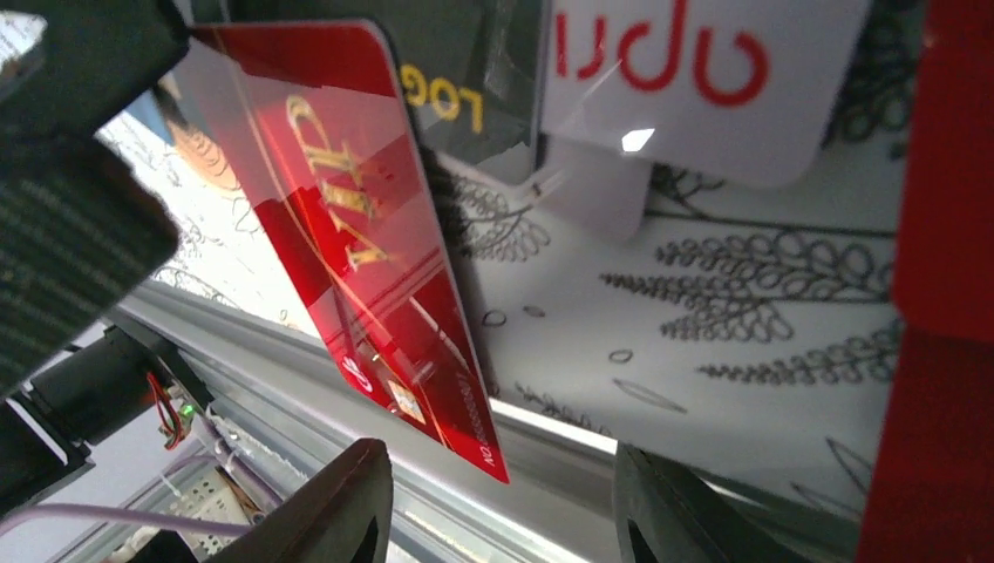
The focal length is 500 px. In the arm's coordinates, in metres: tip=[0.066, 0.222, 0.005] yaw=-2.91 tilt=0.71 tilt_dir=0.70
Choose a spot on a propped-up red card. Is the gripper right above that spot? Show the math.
Propped-up red card: pixel (291, 87)
Going straight down, the gripper lands at: (509, 465)
Gap right in the picture: about -0.031 m
Gap up in the picture: about 0.066 m
Picture right, in the arm's axes = (cos(yaw), sin(yaw)) = (cos(-2.91), sin(-2.91)) = (-0.973, -0.230)
Picture up, in the arm's axes = (-sin(yaw), cos(yaw)) = (0.230, -0.973)
Move = gap right * picture right + gap up * picture up = -0.031 * (-0.973, -0.230) + 0.066 * (0.230, -0.973) = (0.045, -0.057) m
Target = tip + move = (0.066, 0.222) + (0.045, -0.057) = (0.111, 0.165) m
Length of the move = sqrt(0.045^2 + (-0.057)^2) = 0.073 m
Lined up (within 0.02 m)? 0.073 >= 0.02, so no
